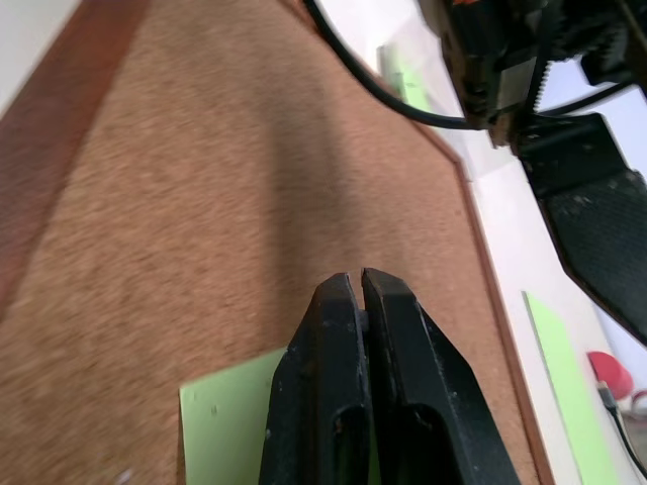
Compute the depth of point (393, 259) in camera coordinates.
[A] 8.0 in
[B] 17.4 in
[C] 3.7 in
A
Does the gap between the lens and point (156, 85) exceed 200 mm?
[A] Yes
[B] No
B
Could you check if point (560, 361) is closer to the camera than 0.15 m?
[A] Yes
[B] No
B
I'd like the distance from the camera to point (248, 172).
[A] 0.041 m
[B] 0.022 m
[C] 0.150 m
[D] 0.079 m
C
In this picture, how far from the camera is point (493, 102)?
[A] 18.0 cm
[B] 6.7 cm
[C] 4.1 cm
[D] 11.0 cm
D
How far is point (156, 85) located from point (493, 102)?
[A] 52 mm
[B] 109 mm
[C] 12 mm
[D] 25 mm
B
